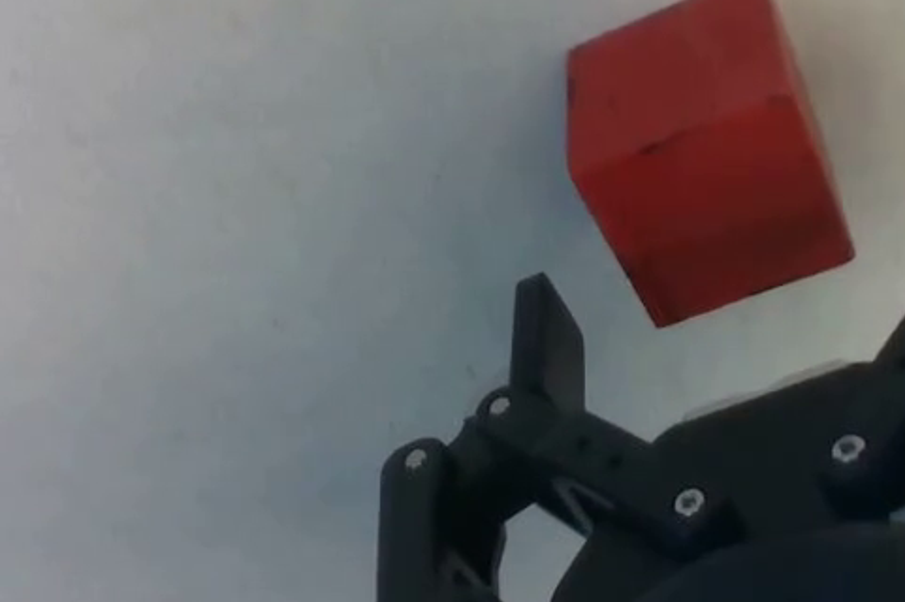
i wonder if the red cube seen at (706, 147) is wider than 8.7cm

No.

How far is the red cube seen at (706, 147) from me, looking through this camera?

Estimated at 22.2cm.

